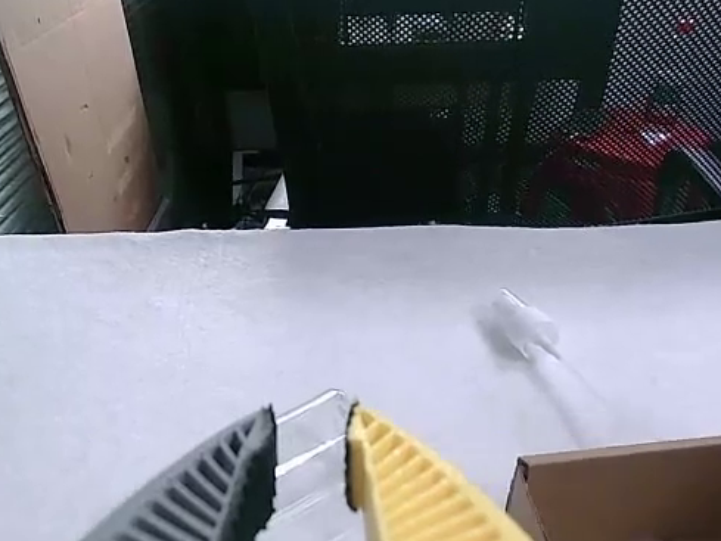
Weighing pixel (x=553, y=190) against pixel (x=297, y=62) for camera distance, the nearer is pixel (x=297, y=62).
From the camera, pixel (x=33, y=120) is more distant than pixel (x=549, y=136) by 313 millimeters.
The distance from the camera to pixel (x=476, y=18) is 489 millimeters.
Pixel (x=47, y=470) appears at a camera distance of 284 millimeters.
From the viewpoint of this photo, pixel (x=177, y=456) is 291 millimeters away.
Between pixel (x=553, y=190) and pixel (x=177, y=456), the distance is 424 millimeters.
